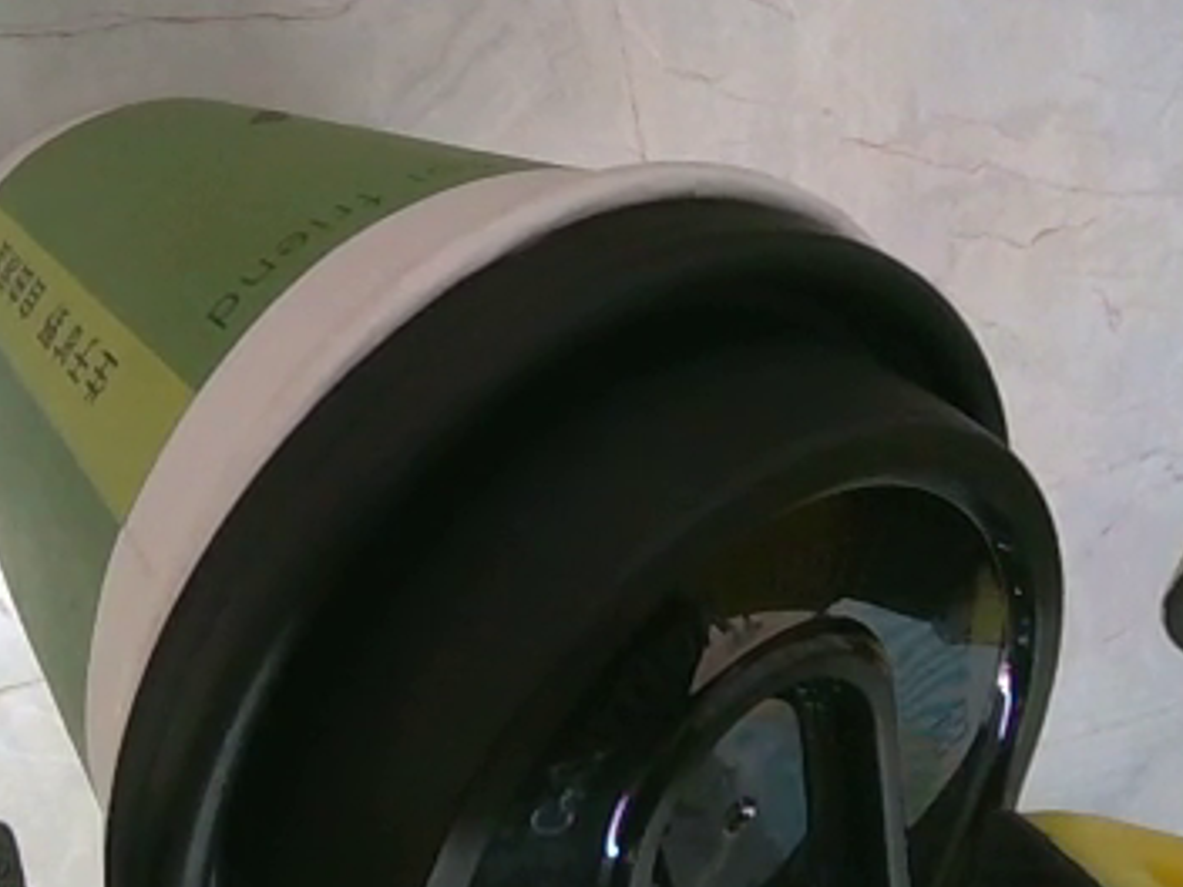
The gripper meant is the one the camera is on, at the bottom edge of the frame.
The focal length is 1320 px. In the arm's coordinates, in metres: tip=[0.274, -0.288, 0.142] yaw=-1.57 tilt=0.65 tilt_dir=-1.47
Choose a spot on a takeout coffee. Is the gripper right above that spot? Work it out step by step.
Takeout coffee: at (92, 364)
Going straight down, the gripper lands at: (499, 883)
Offset right in the image ≈ -0.007 m
Offset up in the image ≈ 0.025 m
Image right, in the arm's axes = (cos(yaw), sin(yaw)) = (cos(-1.57), sin(-1.57)) = (0.001, -1.000)
Image up, in the arm's axes = (-sin(yaw), cos(yaw)) = (1.000, 0.001)
Move = offset right · image right + offset up · image up = -0.007 · (0.001, -1.000) + 0.025 · (1.000, 0.001) = (0.025, 0.007) m
Target = tip + move = (0.274, -0.288) + (0.025, 0.007) = (0.299, -0.281) m
Length of the move = √(0.025² + 0.007²) = 0.026 m
Lined up (within 0.02 m)? 0.026 ≥ 0.02, so no
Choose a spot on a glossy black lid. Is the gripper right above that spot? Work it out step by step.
Glossy black lid: at (606, 750)
Going straight down, the gripper lands at: (499, 883)
Offset right in the image ≈ 0.005 m
Offset up in the image ≈ 0.012 m
Image right, in the arm's axes = (cos(yaw), sin(yaw)) = (cos(-1.57), sin(-1.57)) = (0.001, -1.000)
Image up, in the arm's axes = (-sin(yaw), cos(yaw)) = (1.000, 0.001)
Move = offset right · image right + offset up · image up = 0.005 · (0.001, -1.000) + 0.012 · (1.000, 0.001) = (0.012, -0.005) m
Target = tip + move = (0.274, -0.288) + (0.012, -0.005) = (0.286, -0.293) m
Length of the move = √(0.012² + (-0.005)²) = 0.013 m
Lined up (within 0.02 m)? 0.013 < 0.02, so yes
